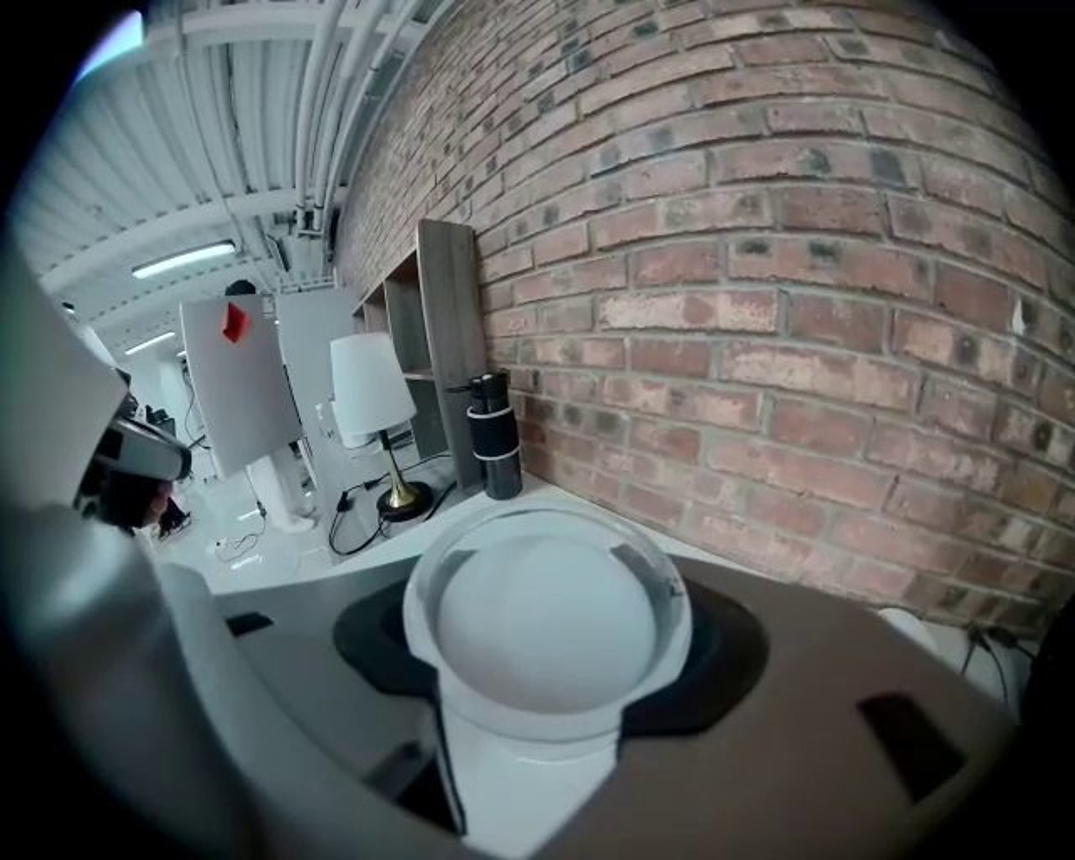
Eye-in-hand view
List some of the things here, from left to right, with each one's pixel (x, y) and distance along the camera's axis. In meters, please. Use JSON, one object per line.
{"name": "white table lamp", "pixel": [372, 395], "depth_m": 0.397}
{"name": "gray wooden shelf", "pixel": [429, 304], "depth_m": 0.451}
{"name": "black cylindrical bottle", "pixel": [491, 417], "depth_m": 0.440}

